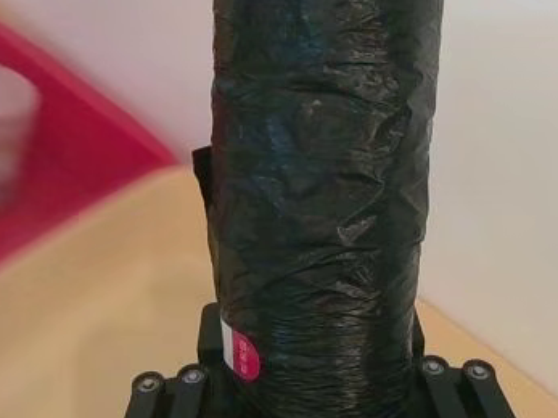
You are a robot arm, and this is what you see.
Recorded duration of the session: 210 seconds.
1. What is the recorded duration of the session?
The recorded duration of the session is 210 seconds.
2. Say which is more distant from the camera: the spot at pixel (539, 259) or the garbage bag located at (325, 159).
The spot at pixel (539, 259)
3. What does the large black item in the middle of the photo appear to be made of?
It appears to be made of thin, wrinkled plastic.
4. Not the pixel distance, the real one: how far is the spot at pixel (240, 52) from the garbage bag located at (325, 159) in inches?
About 1.0 in
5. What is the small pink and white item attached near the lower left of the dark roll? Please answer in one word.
Label
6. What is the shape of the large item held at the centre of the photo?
Roughly cylindrical
